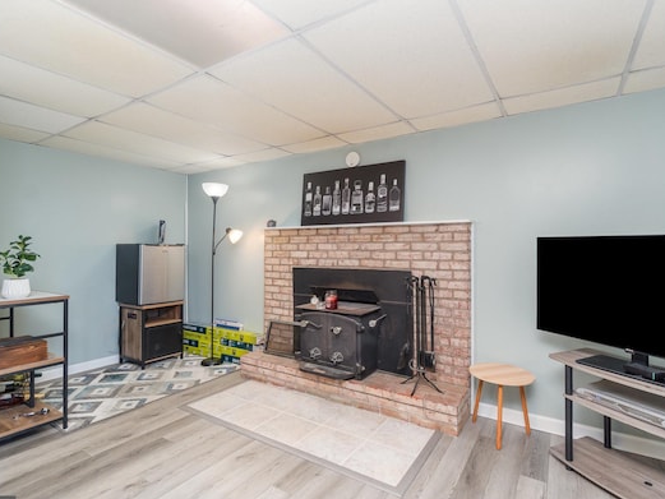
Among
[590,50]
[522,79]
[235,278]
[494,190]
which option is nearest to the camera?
[590,50]

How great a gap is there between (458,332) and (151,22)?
114 inches

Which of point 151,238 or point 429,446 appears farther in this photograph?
point 151,238

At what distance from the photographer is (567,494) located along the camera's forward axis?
1.95 metres

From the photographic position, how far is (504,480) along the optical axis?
81.7 inches

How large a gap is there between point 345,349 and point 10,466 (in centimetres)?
235

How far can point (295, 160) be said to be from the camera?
400 cm

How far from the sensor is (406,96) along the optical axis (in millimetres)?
2410

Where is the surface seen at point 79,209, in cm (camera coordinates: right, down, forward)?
(-283, -44, 396)

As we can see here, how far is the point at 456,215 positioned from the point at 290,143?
5.73 feet

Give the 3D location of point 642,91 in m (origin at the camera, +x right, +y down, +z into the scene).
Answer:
(2.07, -1.05, 2.32)

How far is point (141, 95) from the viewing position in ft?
7.98

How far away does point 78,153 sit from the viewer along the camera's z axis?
12.9 ft

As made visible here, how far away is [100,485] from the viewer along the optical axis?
2.03 m

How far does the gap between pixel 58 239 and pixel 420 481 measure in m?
4.14

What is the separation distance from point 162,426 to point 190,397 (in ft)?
1.72

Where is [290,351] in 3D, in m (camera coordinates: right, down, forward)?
(-0.45, 1.10, 3.77)

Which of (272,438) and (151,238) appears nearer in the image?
(272,438)

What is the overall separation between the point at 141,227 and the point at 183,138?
68.2 inches

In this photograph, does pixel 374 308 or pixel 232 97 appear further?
pixel 374 308

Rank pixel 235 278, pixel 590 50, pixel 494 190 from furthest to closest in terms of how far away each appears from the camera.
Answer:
pixel 235 278, pixel 494 190, pixel 590 50

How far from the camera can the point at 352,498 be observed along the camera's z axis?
1.93m

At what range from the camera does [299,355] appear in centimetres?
353
